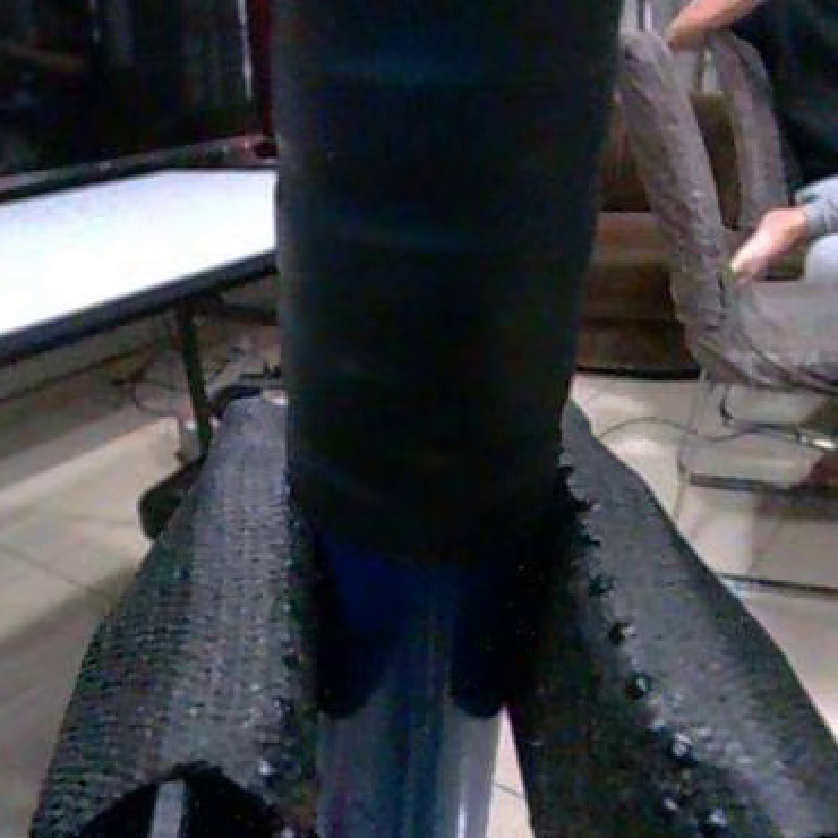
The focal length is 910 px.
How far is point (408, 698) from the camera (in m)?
0.07
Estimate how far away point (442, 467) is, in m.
0.07
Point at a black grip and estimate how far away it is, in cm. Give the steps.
Position in the image: (458, 315)
Endpoints: (278, 188), (593, 192)
Size in the image = √((593 − 278)² + (192 − 188)²) = 315 px
Real size ≈ 2.2 cm
Depth = focal length × real size ÷ size in the image = 910 × 2.2 ÷ 315 = 6.4 cm
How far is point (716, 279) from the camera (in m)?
1.27
